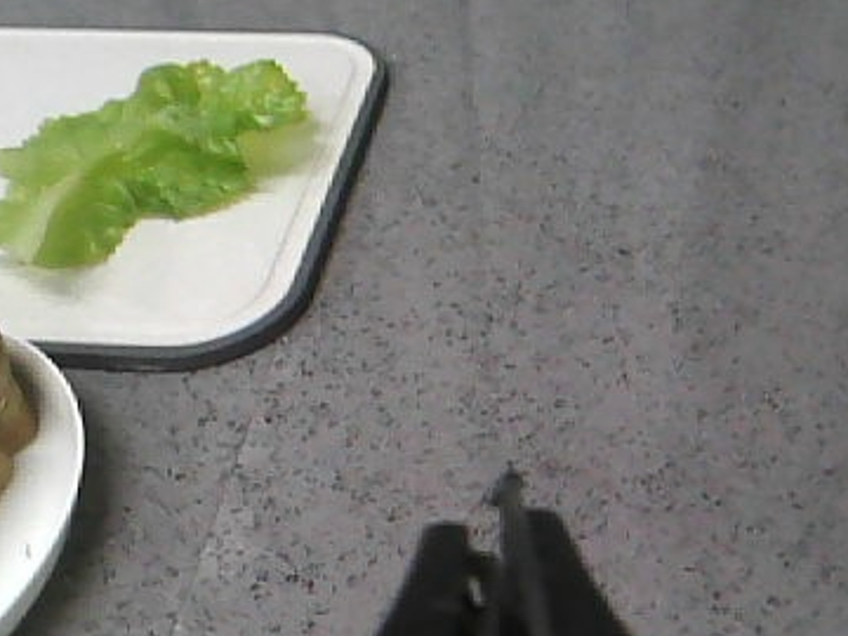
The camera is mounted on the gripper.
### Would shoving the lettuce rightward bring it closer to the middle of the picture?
yes

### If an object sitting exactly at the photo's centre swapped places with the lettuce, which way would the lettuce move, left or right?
right

